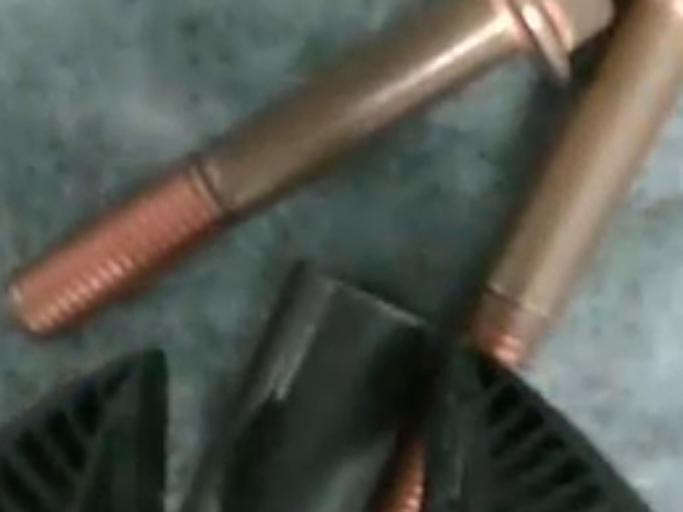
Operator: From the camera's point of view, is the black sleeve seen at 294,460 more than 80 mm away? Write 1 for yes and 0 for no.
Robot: 1
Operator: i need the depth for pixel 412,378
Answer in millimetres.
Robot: 127 mm
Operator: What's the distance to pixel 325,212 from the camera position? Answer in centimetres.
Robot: 13.4 cm
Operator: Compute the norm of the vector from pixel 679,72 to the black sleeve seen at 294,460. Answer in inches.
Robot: 2.2 in
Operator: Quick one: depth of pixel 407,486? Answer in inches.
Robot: 5.1 in
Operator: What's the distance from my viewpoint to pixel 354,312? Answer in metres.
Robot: 0.123 m
